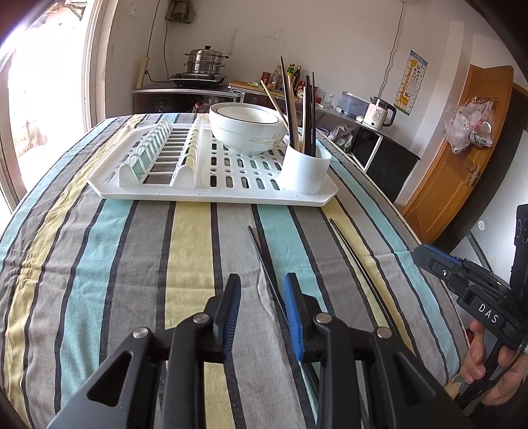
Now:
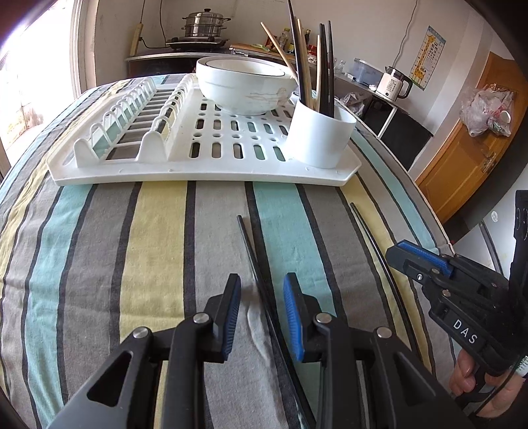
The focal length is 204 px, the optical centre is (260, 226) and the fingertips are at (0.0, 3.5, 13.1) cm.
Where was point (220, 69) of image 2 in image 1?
[229, 118]
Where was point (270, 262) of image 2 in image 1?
[271, 256]
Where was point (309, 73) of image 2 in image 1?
[296, 122]
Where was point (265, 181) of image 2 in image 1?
[265, 203]
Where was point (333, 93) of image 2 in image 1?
[314, 136]
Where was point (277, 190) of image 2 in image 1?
[274, 210]
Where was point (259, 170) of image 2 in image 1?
[261, 196]
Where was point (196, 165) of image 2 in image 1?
[216, 192]
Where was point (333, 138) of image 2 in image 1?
[315, 172]
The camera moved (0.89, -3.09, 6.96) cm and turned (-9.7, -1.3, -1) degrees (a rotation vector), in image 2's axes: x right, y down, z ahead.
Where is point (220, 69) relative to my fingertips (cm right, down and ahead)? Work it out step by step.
In image 1: (229, 118)
Lens distortion: too large to triangulate
Estimated depth ≈ 18.0 cm
Right of the camera ≈ -4.7 cm
Down from the camera ≈ -18.2 cm
Offset = (right, down, depth) − fingertips = (-4.7, -18.2, 18.0) − (0.0, 3.5, 13.1) = (-4.7, -21.7, 4.9) cm
Between the fingers? no
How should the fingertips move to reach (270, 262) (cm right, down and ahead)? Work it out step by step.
In image 1: (271, 256)
Lens distortion: small
With the camera's turn undone = (271, 256) rotated by (9.7, 1.3, 1) degrees = (275, 221)
Parallax in y = 221 − 262 = -41 px
Pixels from centre = 221 − 226 = -5 px
Depth = (focal length × move down − pixels from centre × move ahead) ÷ parallax = (204 × (-3.09) − (-5) × 6.96) ÷ (-41) = (-630.36 − (-34.8)) ÷ (-41) = -595.56 ÷ (-41) = 14.5 cm
Right of the camera = (x − centre x) × depth ÷ focal length = (270 − 260) × 14.5 ÷ 204 = 0.7 cm
Down from the camera = (y − centre y) × depth ÷ focal length = (262 − 226) × 14.5 ÷ 204 = 2.6 cm
Offset = (right, down, depth) − fingertips = (0.7, 2.6, 14.5) − (0.0, 3.5, 13.1) = (0.7, -0.9, 1.4) cm
Between the fingers? no
